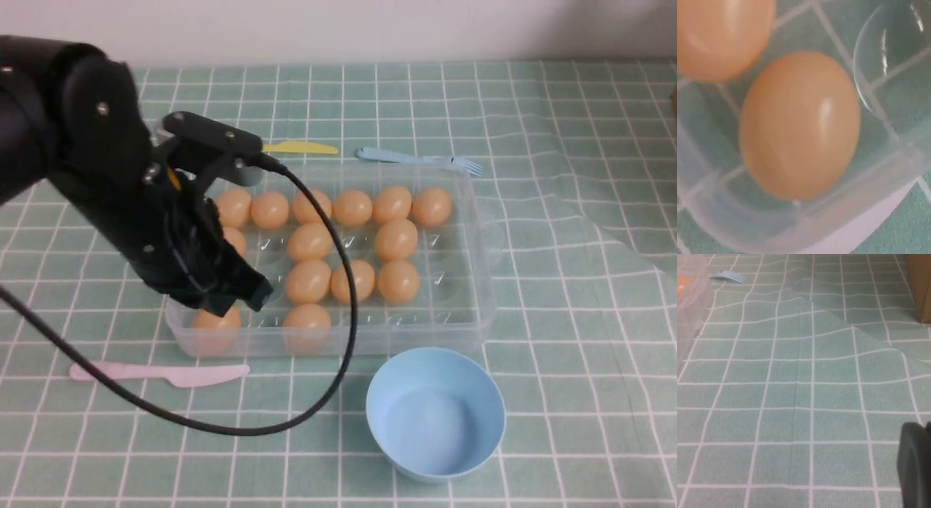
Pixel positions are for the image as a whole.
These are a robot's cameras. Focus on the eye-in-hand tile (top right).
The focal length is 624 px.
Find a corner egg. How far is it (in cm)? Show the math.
Pixel: (798, 125)
Edges: (788, 199), (811, 51)
Apparent size = √((811 - 788)² + (199 - 51)²) = 150 px
True size ≈ 5.1 cm
Distance from the camera = focal length × true size / apparent size = 624 × 5.1 / 150 = 21.2 cm
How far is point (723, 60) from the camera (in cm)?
20.1
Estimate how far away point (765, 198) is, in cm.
25.7
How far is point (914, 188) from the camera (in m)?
0.262
